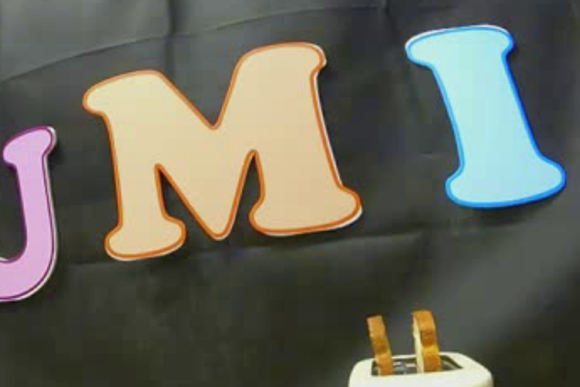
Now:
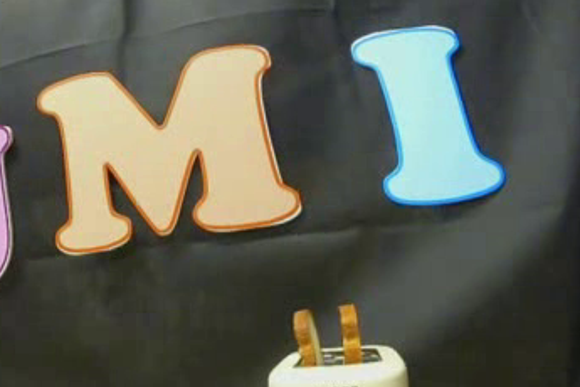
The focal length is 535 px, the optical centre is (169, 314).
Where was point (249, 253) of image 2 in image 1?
[308, 257]
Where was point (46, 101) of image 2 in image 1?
[92, 101]
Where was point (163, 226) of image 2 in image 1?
[219, 229]
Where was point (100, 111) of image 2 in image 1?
[149, 111]
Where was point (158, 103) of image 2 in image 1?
[211, 102]
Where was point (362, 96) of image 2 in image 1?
[419, 96]
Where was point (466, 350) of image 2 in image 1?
[533, 355]
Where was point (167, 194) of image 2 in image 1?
[222, 196]
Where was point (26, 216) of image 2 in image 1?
[71, 220]
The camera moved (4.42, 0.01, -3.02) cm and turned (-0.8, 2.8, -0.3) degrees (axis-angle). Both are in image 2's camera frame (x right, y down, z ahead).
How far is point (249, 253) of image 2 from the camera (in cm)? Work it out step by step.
Match in image 1: (308, 257)
Lens distortion: too large to triangulate
Depth: about 76.3 cm
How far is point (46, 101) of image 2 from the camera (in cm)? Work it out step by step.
Match in image 1: (92, 101)
Lens distortion: too large to triangulate
Depth: about 85.9 cm
